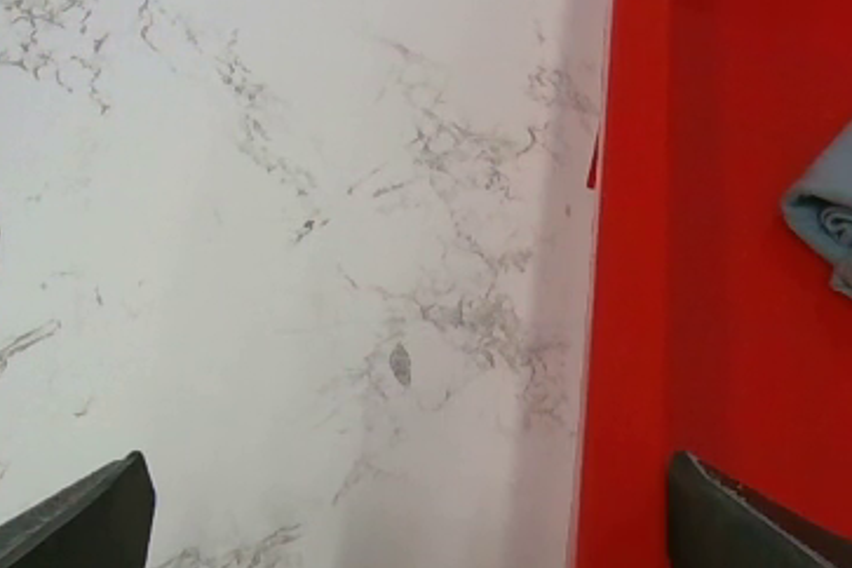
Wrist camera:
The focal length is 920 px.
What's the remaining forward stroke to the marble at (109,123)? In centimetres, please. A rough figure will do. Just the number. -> 17
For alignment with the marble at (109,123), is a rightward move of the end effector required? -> No
